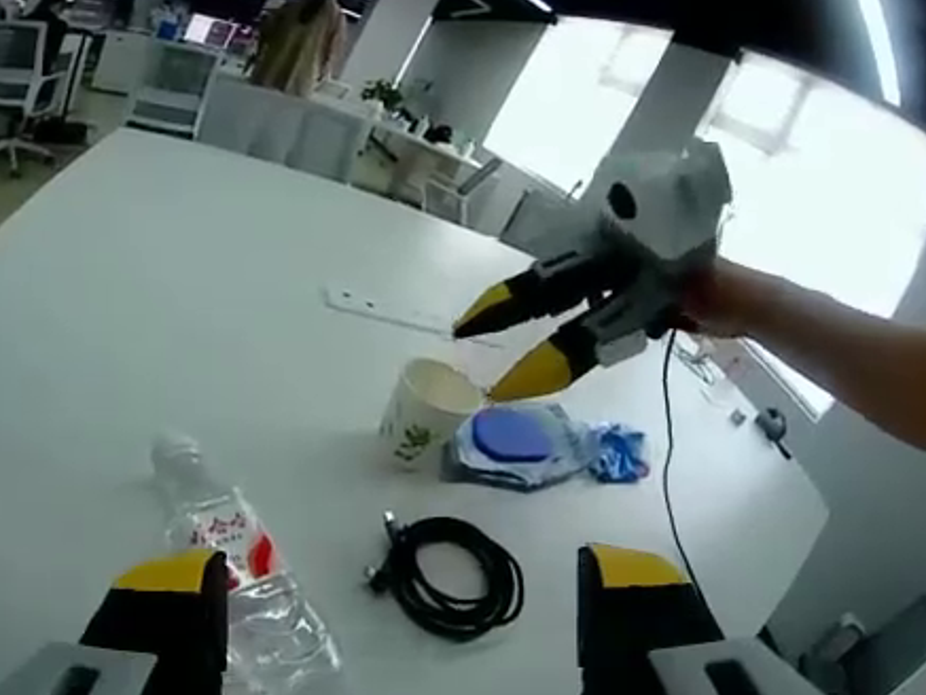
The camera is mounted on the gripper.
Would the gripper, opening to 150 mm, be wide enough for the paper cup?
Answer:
Yes.
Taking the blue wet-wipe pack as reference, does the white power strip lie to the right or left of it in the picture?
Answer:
Left.
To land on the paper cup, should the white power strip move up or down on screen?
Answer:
Down.
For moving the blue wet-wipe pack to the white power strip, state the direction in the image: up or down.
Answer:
Up.
